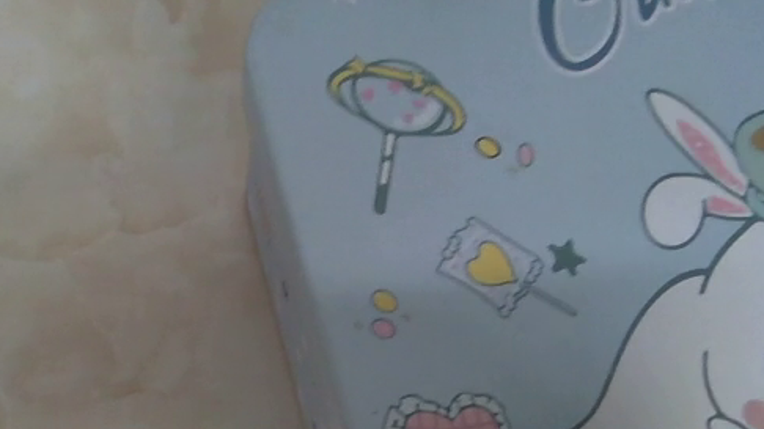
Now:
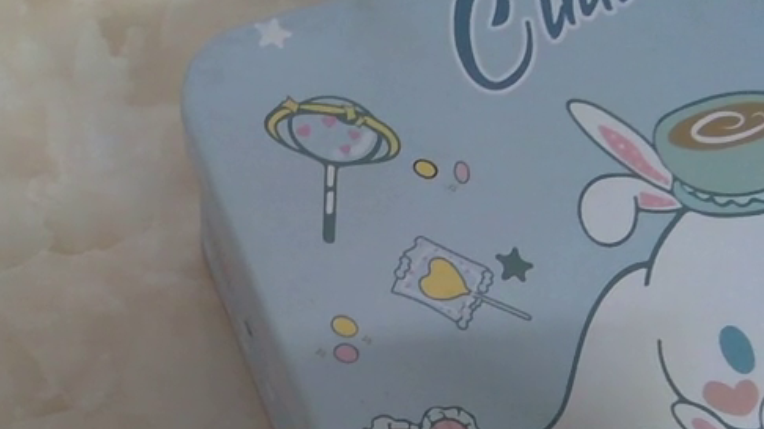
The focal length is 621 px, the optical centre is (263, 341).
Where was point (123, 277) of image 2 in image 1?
[192, 256]
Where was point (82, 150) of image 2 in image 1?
[145, 124]
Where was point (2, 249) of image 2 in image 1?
[69, 229]
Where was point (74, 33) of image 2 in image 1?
[131, 0]
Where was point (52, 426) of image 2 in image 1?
[128, 408]
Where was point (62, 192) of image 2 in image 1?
[126, 169]
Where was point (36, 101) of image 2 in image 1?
[96, 74]
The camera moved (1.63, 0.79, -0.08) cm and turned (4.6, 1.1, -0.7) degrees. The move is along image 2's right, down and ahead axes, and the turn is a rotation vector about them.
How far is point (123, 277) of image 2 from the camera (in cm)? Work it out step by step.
Match in image 1: (192, 256)
Lens distortion: small
Without the rotation = (192, 256) rotated by (-4.6, -1.1, 0.7) degrees = (181, 305)
Disparity in x = 181 - 123 = 58 px
Pixels from centre = 181 - 263 = -82 px
Depth = (focal length · move right - pixels from centre · move ahead) / disparity = (621 · 1.63 - (-82) · (-0.08)) / 58 = (1012.23 - 6.56) / 58 = 1005.67 / 58 = 17.3 cm
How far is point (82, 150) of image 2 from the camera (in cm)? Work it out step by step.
Match in image 1: (145, 124)
Lens distortion: small
Without the rotation = (145, 124) rotated by (-4.6, -1.1, 0.7) degrees = (138, 176)
Disparity in x = 138 - 82 = 56 px
Pixels from centre = 138 - 263 = -125 px
Depth = (focal length · move right - pixels from centre · move ahead) / disparity = (621 · 1.63 - (-125) · (-0.08)) / 56 = (1012.23 - 10) / 56 = 1002.23 / 56 = 17.9 cm
